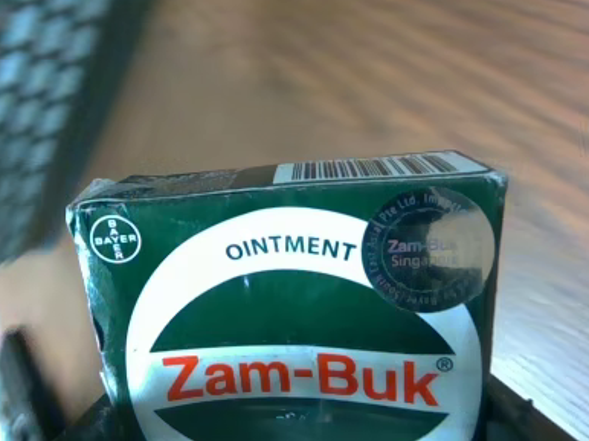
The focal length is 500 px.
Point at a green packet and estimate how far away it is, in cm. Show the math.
Location: (290, 280)
Edges: (98, 338), (491, 329)
Span in the image = √((491 - 98)² + (338 - 329)²) = 393 px
True span ≈ 6.0 cm
Depth = focal length · true span / span in the image = 500 · 6.0 / 393 = 7.6 cm
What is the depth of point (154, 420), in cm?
7.9
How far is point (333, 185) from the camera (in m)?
0.069
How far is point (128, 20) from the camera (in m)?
0.422
